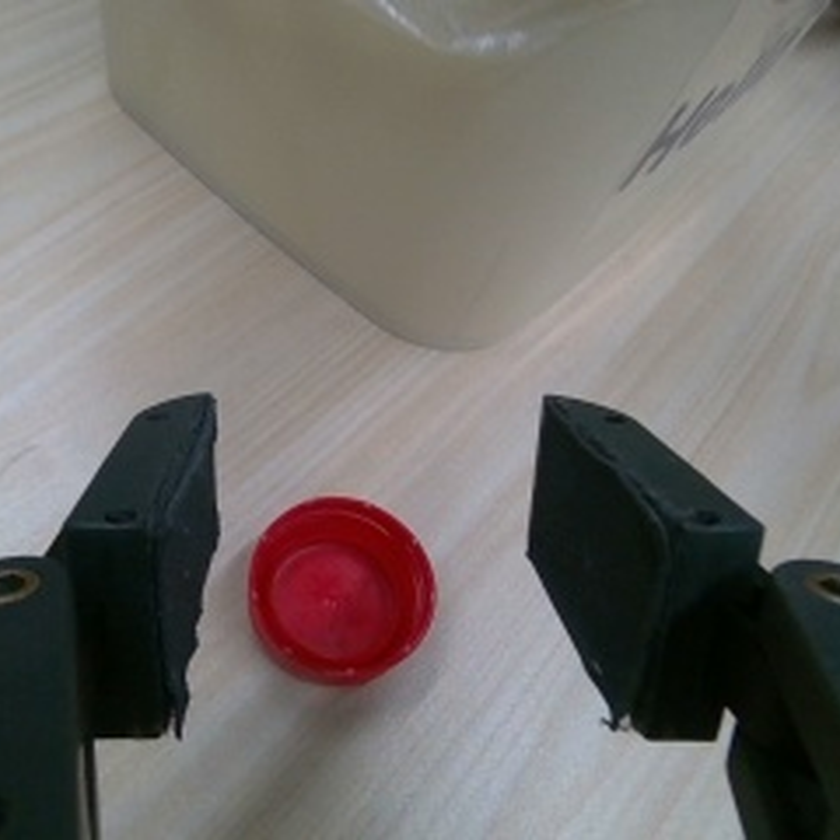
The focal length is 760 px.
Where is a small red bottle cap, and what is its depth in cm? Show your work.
Pixel: (344, 596)
Edges: (343, 498), (343, 684)
Apparent size = 684 - 498 = 186 px
Physical size: about 3.3 cm
Distance from the camera = focal length * physical size / apparent size = 760 * 3.3 / 186 = 13.5 cm
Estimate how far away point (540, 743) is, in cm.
13.7
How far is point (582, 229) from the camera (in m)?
0.158
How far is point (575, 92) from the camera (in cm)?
11.6
